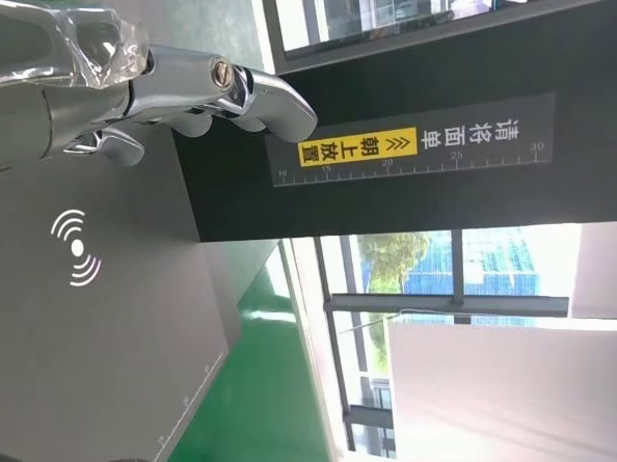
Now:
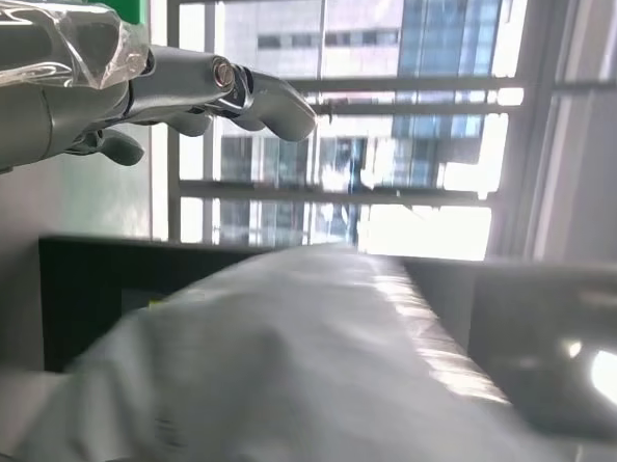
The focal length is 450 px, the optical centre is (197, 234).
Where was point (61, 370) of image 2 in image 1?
[216, 235]
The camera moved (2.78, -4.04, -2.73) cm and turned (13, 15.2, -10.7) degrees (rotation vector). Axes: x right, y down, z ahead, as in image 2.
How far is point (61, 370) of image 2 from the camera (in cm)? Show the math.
Match in image 1: (216, 235)
Lens distortion: small
Corrected for the turn = (216, 235) rotated by (-13, -15.2, 10.7) degrees = (83, 332)
Shift in y = 332 - 370 = -38 px
Pixels from centre = 332 - 234 = 98 px
Depth = (focal length * move down - pixels from centre * move ahead) / shift = (450 * (-4.04) - 98 * (-2.73)) / (-38) = (-1818 - (-267.54)) / (-38) = -1550.46 / (-38) = 40.8 cm
